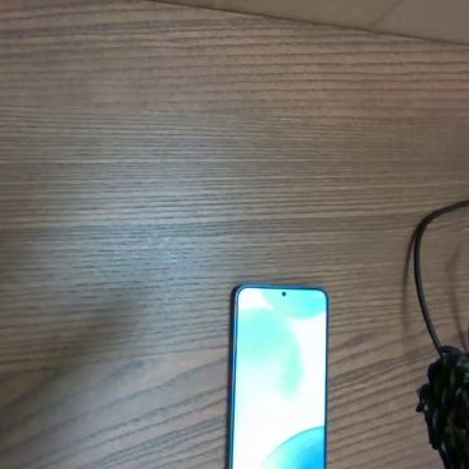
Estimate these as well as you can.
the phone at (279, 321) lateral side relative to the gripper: right
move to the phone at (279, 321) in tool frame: 2.3 inches to the right, 4.7 inches down, 7.0 inches forward
